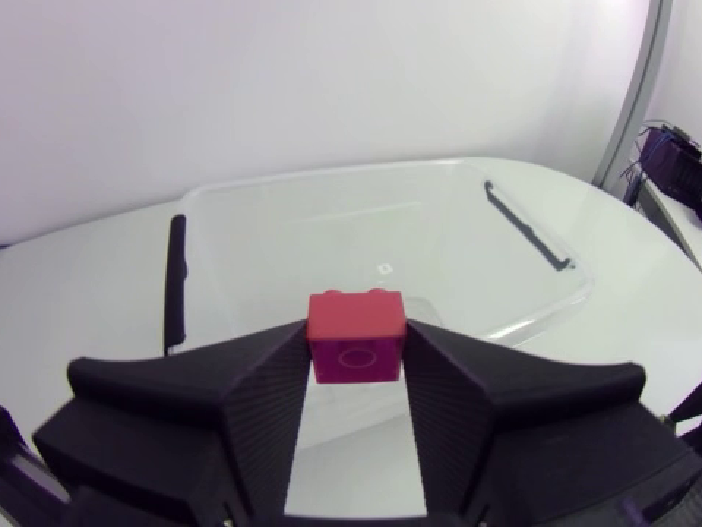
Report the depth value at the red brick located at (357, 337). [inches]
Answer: 3.9 in from the camera.
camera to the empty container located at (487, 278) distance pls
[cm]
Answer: Maybe 32.1 cm.
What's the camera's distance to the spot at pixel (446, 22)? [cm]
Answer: The depth is 49.0 cm.
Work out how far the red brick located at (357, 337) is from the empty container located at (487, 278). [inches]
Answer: About 10.3 in, straight-line.
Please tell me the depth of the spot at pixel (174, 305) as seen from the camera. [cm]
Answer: About 15.6 cm from the camera.
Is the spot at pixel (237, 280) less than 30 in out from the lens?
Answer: Yes.
